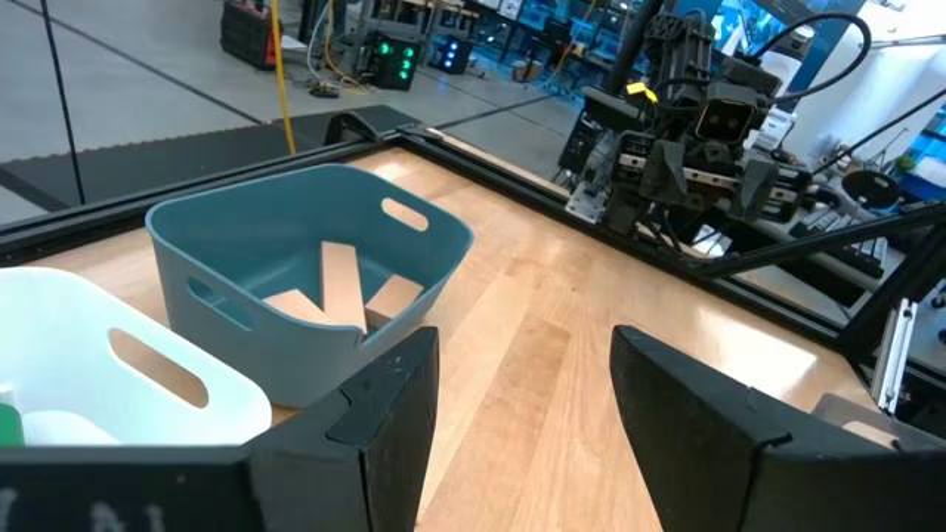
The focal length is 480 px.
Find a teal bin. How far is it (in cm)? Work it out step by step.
Position in the image: (241, 234)
Edge pixels: (169, 319), (468, 248)
Apparent span = √((468 - 169)² + (319 - 248)²) = 307 px
Physical span ≈ 21.2 cm
Distance from the camera = focal length · physical span / apparent span = 480 · 21.2 / 307 = 33.1 cm
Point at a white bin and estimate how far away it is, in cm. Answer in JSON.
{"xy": [64, 374], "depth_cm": 22.5}
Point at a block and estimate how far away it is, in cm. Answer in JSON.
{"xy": [399, 293], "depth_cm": 40.1}
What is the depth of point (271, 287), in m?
0.369
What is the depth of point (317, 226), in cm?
41.8
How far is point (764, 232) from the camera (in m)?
0.902
